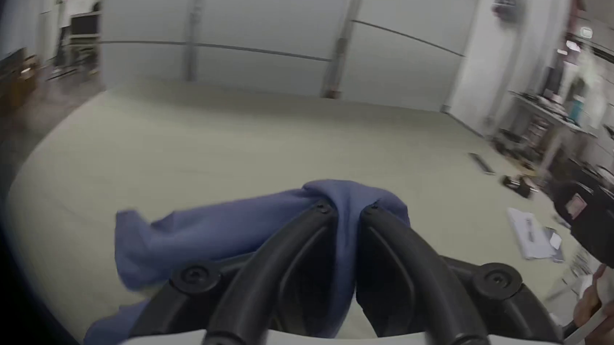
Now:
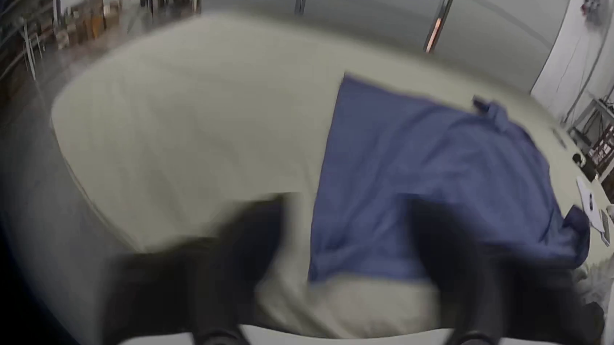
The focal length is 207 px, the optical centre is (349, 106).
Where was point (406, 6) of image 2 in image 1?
[302, 48]
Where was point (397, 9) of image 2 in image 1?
[292, 53]
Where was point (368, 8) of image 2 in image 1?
[262, 57]
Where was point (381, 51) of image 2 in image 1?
[261, 124]
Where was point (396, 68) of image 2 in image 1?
[272, 152]
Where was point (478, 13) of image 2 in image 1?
[381, 40]
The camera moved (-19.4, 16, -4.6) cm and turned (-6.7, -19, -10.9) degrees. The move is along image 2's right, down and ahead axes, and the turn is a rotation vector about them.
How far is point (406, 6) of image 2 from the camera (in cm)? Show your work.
Match in image 1: (302, 48)
Lens distortion: too large to triangulate
Depth by eye: about 131.7 cm
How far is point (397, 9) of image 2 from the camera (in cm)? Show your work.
Match in image 1: (292, 53)
Lens distortion: too large to triangulate
Depth by eye: about 133.6 cm
